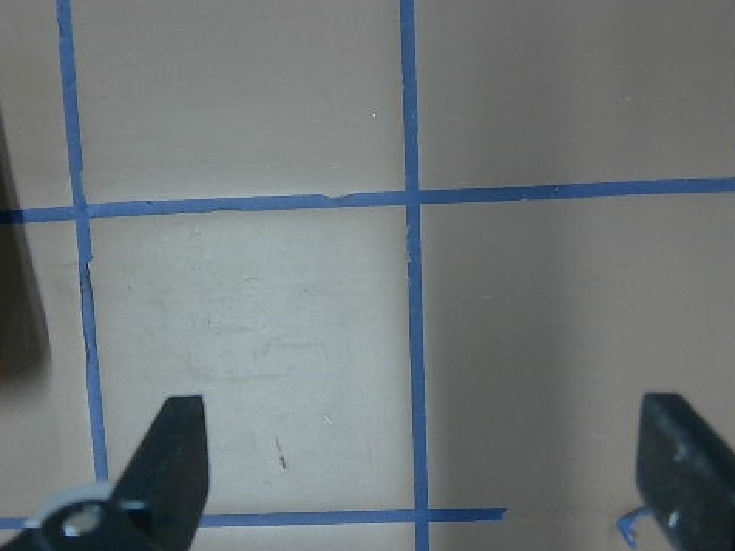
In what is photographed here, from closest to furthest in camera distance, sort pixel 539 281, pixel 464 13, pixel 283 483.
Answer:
pixel 464 13, pixel 539 281, pixel 283 483

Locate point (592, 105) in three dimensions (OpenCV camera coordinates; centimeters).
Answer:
(15.3, -11.6, 48.7)

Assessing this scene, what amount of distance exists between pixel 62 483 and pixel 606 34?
507mm

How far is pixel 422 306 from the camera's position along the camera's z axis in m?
0.516

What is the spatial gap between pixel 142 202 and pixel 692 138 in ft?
1.258

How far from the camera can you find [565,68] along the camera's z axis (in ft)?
1.584

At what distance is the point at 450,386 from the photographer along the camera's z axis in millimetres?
525

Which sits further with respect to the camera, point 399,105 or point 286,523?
point 286,523

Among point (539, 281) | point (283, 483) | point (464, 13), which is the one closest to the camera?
point (464, 13)

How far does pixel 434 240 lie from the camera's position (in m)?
0.507

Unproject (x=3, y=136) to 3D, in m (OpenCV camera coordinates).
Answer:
(-0.256, -0.098, 0.504)

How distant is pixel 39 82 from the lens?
49.6 cm

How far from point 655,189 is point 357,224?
0.207 metres

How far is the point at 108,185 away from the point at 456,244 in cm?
24.8

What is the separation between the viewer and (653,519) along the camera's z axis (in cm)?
53.9

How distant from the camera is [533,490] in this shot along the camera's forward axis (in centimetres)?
53.8

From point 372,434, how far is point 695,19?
0.364m

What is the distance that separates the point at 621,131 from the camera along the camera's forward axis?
1.605ft

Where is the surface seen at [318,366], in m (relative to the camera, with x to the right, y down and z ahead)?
(-0.035, 0.066, 0.526)

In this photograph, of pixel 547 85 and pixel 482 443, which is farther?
pixel 482 443

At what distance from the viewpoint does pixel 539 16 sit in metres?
0.477

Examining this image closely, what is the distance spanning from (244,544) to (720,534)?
0.491 m

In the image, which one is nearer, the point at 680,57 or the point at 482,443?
the point at 680,57
